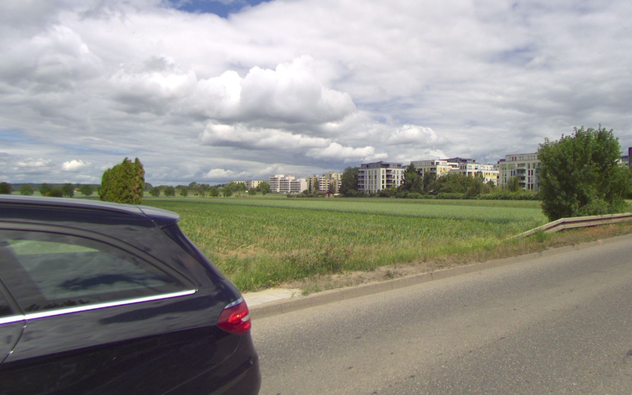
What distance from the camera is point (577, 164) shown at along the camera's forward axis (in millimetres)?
14094

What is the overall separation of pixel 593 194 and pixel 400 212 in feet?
103

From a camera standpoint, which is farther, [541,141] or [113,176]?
[113,176]

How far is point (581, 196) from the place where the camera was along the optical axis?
1448cm

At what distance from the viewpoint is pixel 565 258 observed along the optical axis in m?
9.15

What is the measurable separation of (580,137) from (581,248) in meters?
5.12

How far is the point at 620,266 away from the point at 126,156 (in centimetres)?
2038

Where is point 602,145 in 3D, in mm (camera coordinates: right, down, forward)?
(9768, -1692, 14311)

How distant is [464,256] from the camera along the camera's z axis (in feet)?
26.3

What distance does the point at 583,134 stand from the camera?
1423 cm

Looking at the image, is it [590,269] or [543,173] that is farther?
[543,173]

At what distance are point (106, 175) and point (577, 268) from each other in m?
24.0

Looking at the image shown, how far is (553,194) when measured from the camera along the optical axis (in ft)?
48.5

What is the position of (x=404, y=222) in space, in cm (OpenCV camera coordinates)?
(716, 191, 3447)

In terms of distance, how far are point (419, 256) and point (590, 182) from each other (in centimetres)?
985

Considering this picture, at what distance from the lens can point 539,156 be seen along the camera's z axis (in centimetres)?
1563

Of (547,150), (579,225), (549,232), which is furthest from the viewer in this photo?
(547,150)

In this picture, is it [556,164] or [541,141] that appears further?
[541,141]

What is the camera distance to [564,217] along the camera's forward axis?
15012 millimetres

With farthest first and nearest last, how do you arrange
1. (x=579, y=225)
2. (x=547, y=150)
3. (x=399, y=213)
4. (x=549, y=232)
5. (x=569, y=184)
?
(x=399, y=213) → (x=547, y=150) → (x=569, y=184) → (x=579, y=225) → (x=549, y=232)

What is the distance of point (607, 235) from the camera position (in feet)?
40.3

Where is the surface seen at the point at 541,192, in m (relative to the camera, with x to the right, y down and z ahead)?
(8.30, -0.20, 15.56)

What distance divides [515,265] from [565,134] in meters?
9.39
